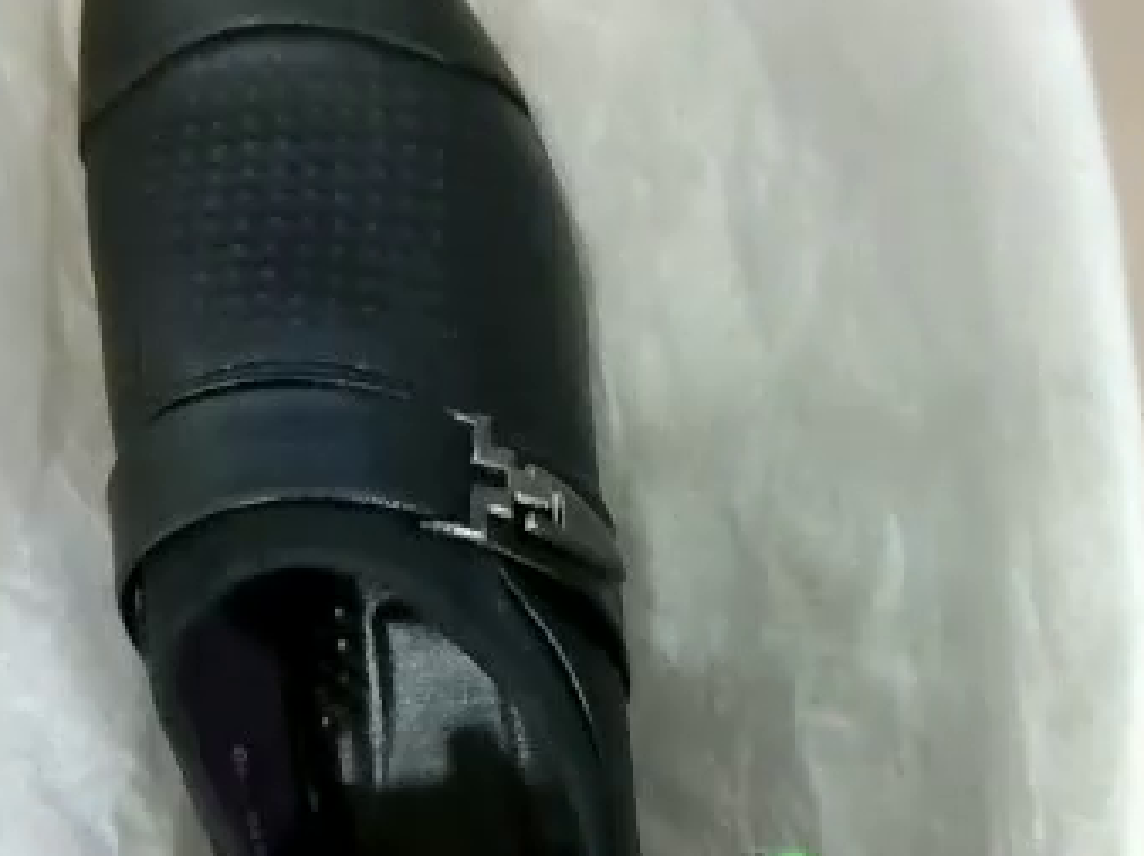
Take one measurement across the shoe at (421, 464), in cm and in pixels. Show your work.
True size ≈ 6.9 cm
Edges: (112, 499), (593, 446)
Size in pixels = √((593 - 112)² + (499 - 446)²) = 484 px
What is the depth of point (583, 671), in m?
0.16
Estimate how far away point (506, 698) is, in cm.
16.0
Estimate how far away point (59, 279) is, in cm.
23.3
